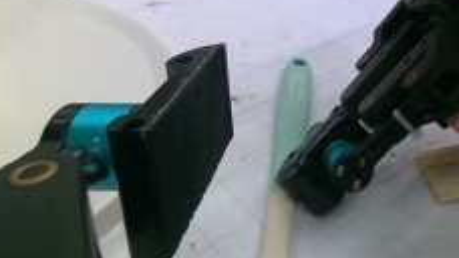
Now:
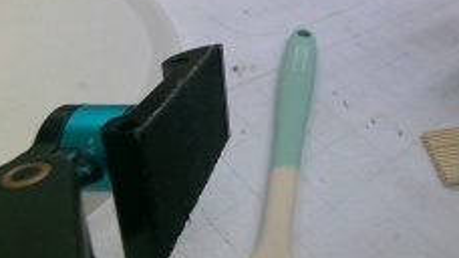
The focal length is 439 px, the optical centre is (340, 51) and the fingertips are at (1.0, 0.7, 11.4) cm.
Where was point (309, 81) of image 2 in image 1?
[305, 108]
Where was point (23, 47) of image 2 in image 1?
[33, 85]
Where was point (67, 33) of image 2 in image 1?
[74, 69]
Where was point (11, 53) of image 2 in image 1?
[22, 91]
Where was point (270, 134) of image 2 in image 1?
[268, 159]
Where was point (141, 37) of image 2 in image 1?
[145, 71]
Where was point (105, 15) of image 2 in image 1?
[110, 51]
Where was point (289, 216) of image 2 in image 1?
[287, 237]
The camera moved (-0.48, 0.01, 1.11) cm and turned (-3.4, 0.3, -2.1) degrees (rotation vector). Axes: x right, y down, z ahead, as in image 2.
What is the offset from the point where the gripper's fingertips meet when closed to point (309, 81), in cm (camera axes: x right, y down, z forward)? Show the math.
Match in image 1: (305, 108)
Lens distortion: small
Corrected for the turn = (305, 108) rotated by (3.4, -0.3, 2.1) degrees = (301, 80)
Shift in x = 301 - 309 = -8 px, too small to triangulate
Depth by eye ~ 22.8 cm
Right of the camera = (x - centre x) * depth / focal length = (309 - 340) * 22.8 / 439 = -1.6 cm
Down from the camera = (y - centre y) * depth / focal length = (81 - 51) * 22.8 / 439 = 1.6 cm
From the fingertips = (right, down, depth) - fingertips = (-1.6, 1.6, 22.8) - (1.0, 0.7, 11.4) = (-2.6, 0.9, 11.4) cm
Would closing now pinch that exact spot? no
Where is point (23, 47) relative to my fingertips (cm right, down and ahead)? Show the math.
Match in image 1: (33, 85)
Lens distortion: small
Corrected for the turn = (33, 85) rotated by (3.4, -0.3, 2.1) degrees = (30, 48)
Shift in x = 30 - 23 = 7 px, too small to triangulate
Depth by eye ~ 18.8 cm
Right of the camera ~ -13.8 cm
Down from the camera ~ -0.2 cm
From the fingertips = (right, down, depth) - fingertips = (-13.8, -0.2, 18.8) - (1.0, 0.7, 11.4) = (-14.8, -0.9, 7.4) cm
Would closing now pinch that exact spot? no
